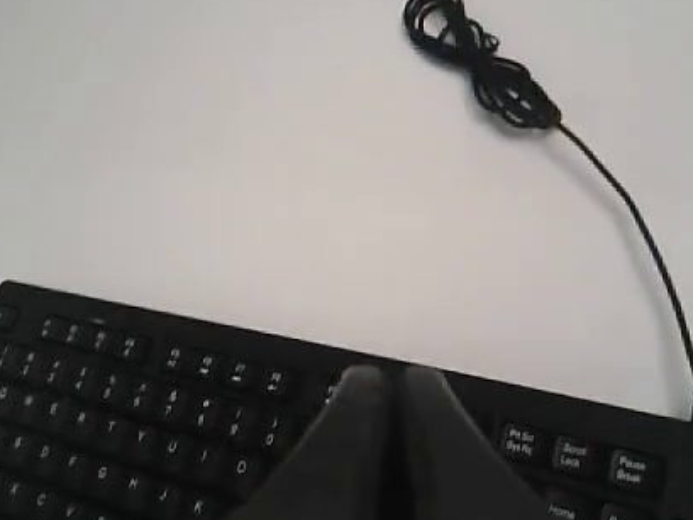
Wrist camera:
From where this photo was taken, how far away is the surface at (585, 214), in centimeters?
35.4 cm
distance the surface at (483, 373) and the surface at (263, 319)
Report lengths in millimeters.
115 mm
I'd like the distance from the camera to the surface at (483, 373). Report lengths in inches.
13.6 in
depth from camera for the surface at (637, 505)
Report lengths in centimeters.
27.6 cm
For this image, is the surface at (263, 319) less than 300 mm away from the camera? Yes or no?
no
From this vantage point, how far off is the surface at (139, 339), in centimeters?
39.9 cm
